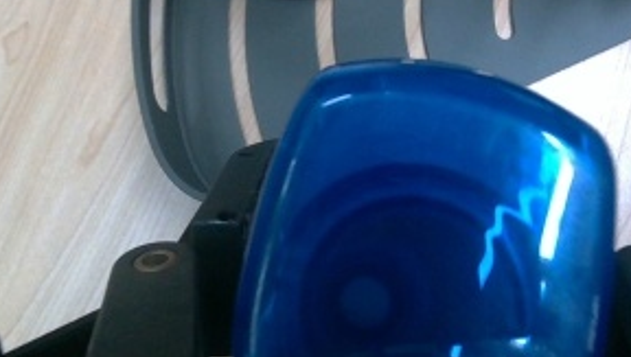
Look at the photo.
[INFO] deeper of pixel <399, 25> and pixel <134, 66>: Pixel <399, 25>
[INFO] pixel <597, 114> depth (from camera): 0.199 meters
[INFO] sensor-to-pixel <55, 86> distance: 0.224 meters
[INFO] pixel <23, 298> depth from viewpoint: 0.215 meters
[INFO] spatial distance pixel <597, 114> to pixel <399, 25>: 0.094 meters
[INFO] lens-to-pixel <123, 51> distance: 0.223 meters
